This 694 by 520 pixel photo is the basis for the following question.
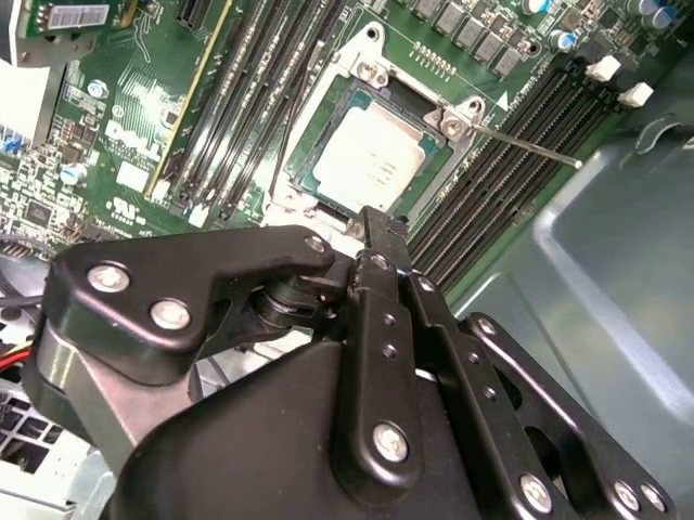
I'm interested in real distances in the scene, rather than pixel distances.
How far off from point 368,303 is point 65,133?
18.4 centimetres

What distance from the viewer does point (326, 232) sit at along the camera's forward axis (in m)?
0.218

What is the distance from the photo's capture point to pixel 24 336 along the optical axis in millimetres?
262

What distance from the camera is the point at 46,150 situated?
0.671ft

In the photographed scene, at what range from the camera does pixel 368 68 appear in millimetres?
181

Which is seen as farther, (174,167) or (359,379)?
(174,167)

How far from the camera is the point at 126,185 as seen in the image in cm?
21.4

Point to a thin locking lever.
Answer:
(526, 146)

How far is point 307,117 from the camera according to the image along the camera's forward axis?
0.196 metres

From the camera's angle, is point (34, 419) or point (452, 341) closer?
point (452, 341)

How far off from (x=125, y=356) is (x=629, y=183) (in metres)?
0.205

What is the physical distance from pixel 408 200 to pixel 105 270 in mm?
167

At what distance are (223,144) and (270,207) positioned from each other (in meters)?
0.038

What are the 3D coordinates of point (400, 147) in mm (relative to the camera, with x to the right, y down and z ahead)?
(25, -51, 197)

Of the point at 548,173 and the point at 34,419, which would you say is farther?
the point at 34,419

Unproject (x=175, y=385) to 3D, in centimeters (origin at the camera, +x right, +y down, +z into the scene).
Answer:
(-2.8, 2.1, 7.0)

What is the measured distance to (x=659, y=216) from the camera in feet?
0.542

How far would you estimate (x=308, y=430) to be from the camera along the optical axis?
0.067 m
